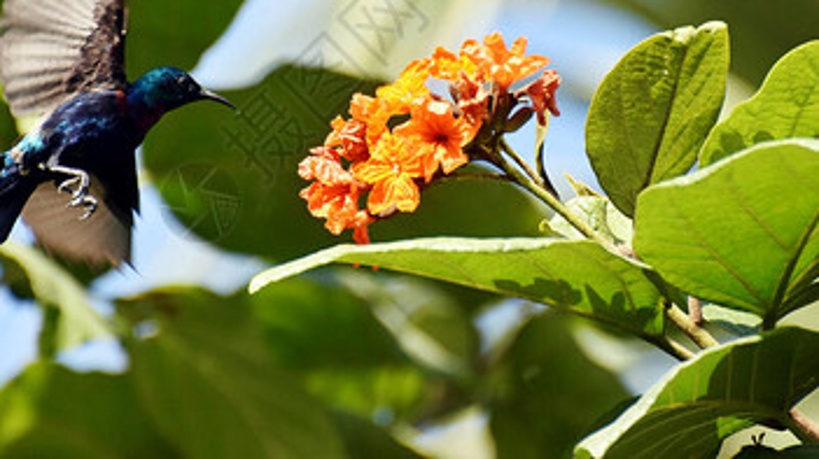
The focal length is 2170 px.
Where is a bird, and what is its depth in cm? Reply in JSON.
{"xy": [73, 89], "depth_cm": 53.1}
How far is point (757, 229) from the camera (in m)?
0.454
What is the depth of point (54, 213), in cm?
51.5
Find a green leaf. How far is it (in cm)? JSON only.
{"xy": [512, 276], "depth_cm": 46.5}
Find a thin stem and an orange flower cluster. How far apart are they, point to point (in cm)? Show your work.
Thin stem: at (554, 203), depth ~ 45.5 cm
Orange flower cluster: at (421, 131), depth ~ 47.4 cm
Offset in the image plane ~ 3.1 cm
Depth offset = 47.4 - 45.5 = 1.9 cm
Distance = sqrt(offset in the image plane**2 + depth offset**2) = sqrt(3.1**2 + 1.9**2) = 3.6 cm
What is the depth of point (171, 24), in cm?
69.8
